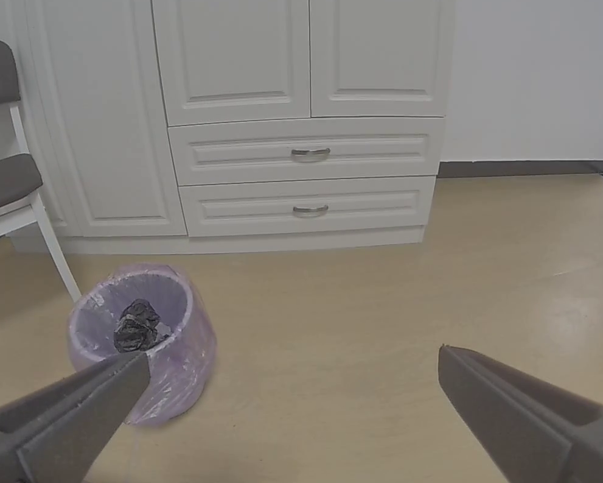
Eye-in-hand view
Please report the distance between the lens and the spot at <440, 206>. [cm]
It's 132 cm away.

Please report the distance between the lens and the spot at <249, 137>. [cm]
It's 82 cm away.

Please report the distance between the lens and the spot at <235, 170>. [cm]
It's 88 cm away.

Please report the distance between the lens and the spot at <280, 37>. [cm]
It's 68 cm away.

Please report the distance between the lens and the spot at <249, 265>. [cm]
It's 101 cm away.

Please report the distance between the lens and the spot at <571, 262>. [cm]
It's 95 cm away.

